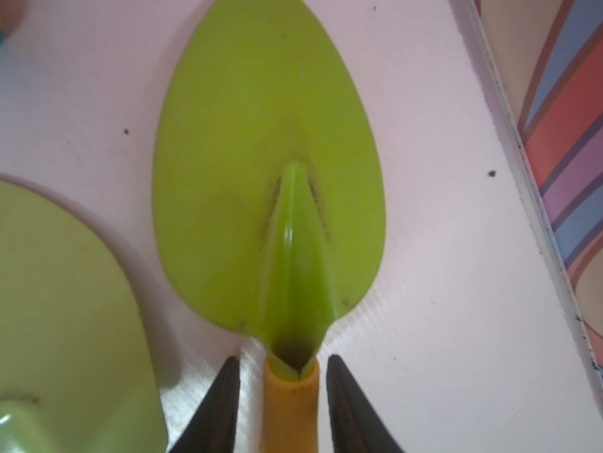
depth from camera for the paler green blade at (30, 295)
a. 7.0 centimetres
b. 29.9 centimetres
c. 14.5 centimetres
a
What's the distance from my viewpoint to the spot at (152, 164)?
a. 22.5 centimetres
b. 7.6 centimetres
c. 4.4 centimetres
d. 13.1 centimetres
b
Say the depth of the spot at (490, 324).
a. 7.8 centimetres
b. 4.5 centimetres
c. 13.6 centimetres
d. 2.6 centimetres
c
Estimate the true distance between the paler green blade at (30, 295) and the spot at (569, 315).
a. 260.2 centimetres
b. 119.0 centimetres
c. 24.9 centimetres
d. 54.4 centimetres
c
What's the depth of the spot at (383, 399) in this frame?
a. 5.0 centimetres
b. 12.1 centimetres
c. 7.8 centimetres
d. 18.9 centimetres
b
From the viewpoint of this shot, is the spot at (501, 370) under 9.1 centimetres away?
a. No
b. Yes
a
